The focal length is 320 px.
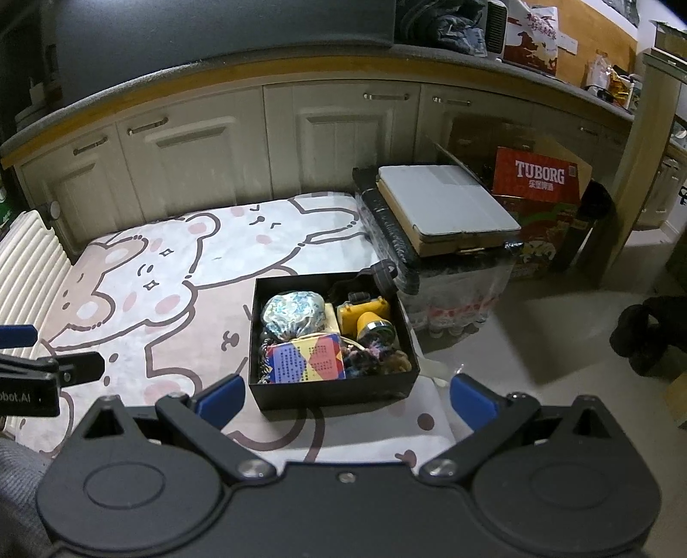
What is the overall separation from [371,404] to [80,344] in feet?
1.514

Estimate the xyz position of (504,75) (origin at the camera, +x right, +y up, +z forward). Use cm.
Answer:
(34.4, 50.7, 52.8)

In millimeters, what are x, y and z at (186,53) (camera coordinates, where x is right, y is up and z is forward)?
(-287, 428, 374)

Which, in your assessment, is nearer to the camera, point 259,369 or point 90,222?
point 259,369

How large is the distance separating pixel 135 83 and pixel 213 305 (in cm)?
43.3

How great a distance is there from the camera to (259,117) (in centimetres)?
53.7

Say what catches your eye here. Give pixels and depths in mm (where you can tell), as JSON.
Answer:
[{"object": "blue patterned pouch", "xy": [296, 313], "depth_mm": 402}, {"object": "black open box", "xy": [330, 392], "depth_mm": 343}, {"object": "red-blue-yellow card box", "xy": [307, 362], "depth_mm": 350}, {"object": "bear-print rug", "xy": [171, 274], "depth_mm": 497}, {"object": "red Tuborg carton", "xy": [541, 176]}, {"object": "grey flat case", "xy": [446, 206]}]

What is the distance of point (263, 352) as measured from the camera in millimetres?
377

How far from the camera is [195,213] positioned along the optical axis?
2.060ft

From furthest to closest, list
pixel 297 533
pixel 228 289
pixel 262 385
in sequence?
pixel 228 289, pixel 262 385, pixel 297 533

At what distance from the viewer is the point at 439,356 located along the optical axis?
0.597 meters

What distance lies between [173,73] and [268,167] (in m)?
0.292

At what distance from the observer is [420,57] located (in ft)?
1.573

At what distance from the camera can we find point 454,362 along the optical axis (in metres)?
0.590

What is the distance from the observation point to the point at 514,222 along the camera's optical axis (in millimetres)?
483

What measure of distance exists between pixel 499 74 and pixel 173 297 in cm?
80.0

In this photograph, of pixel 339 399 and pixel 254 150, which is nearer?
pixel 339 399

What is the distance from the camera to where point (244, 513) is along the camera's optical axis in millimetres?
43
